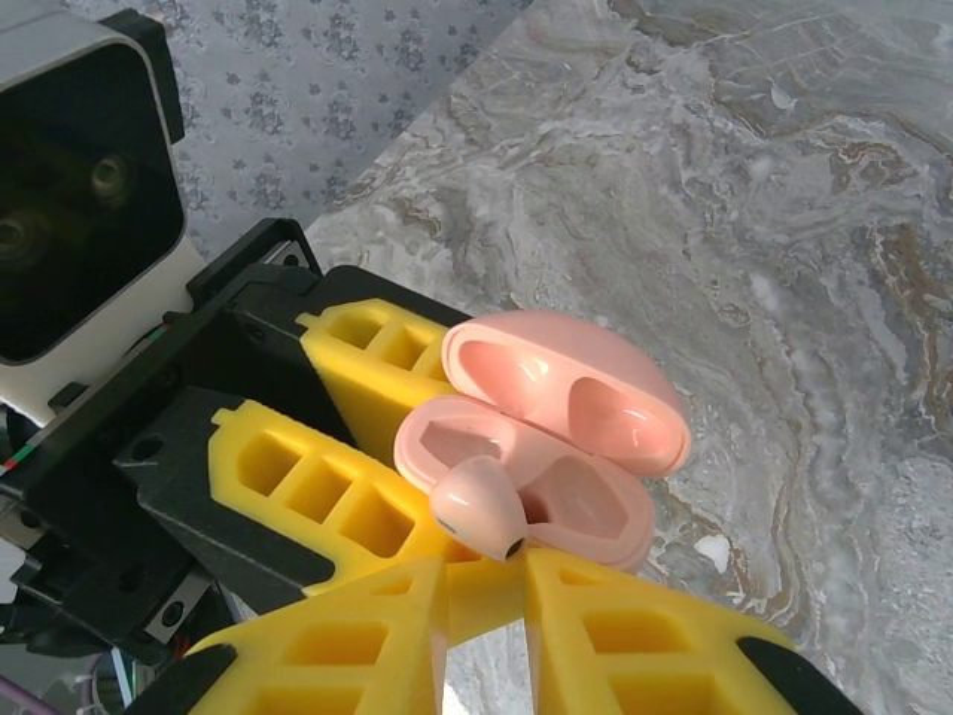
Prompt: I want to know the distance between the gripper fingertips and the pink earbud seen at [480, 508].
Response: About 1.4 cm.

